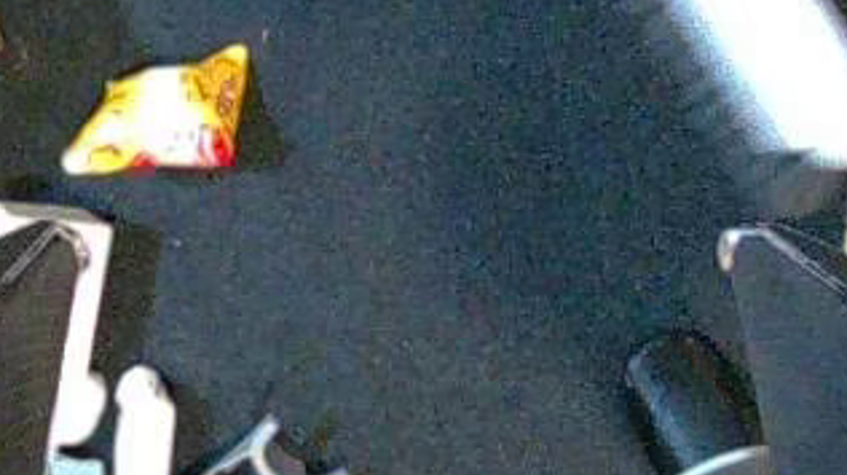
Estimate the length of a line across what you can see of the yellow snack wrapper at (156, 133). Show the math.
Real span ≈ 6.2 cm
Edges: (153, 69), (158, 168)
Span in pixels = √((158 − 153)² + (168 − 69)²) = 99 px
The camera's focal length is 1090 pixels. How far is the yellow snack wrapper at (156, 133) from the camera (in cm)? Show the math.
Distance = focal length × real span ÷ span in pixels = 1090 × 6.2 ÷ 99 = 68.3 cm
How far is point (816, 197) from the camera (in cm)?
63.3
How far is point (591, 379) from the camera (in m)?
0.658
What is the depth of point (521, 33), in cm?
66.4
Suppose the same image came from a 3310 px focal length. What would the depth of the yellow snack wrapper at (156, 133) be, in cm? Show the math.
Distance = focal length × real span ÷ span in pixels = 3310 × 6.2 ÷ 99 = 207.3 cm
